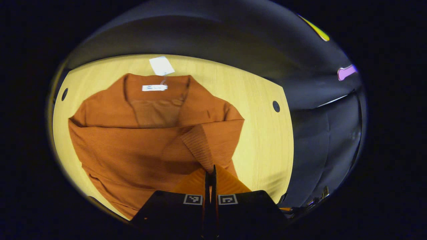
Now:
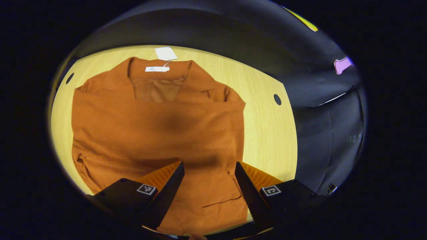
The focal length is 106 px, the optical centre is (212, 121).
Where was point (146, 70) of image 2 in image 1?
[143, 89]
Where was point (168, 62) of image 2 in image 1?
[165, 78]
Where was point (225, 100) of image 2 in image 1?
[224, 118]
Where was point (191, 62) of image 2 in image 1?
[189, 77]
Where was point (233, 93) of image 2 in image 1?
[233, 110]
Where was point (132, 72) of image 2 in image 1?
[128, 92]
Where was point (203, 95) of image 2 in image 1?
[204, 115]
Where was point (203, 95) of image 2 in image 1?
[203, 115]
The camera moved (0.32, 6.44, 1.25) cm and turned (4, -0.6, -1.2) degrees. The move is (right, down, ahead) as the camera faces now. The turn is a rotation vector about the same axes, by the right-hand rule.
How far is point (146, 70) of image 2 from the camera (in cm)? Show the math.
Same point in image 1: (143, 89)
Lens distortion: too large to triangulate
Depth: about 18.3 cm
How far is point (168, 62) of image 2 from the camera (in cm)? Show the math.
Same point in image 1: (165, 78)
Lens distortion: too large to triangulate
Depth: about 20.5 cm
